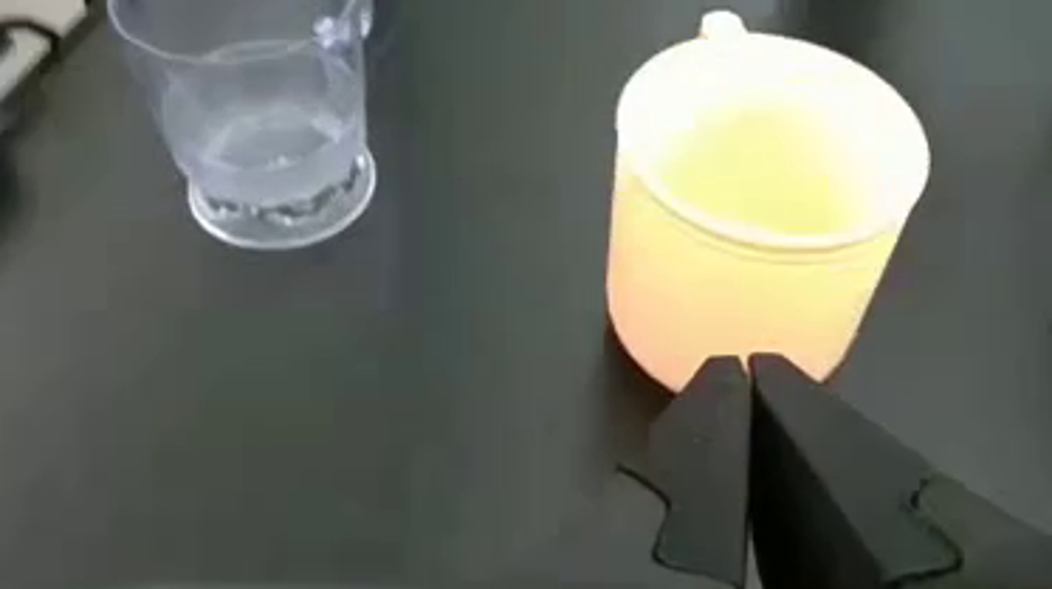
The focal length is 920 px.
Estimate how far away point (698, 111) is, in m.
0.27
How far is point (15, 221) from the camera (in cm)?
31.9
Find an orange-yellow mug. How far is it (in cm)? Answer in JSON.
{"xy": [771, 136], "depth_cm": 28.4}
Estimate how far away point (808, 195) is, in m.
0.29
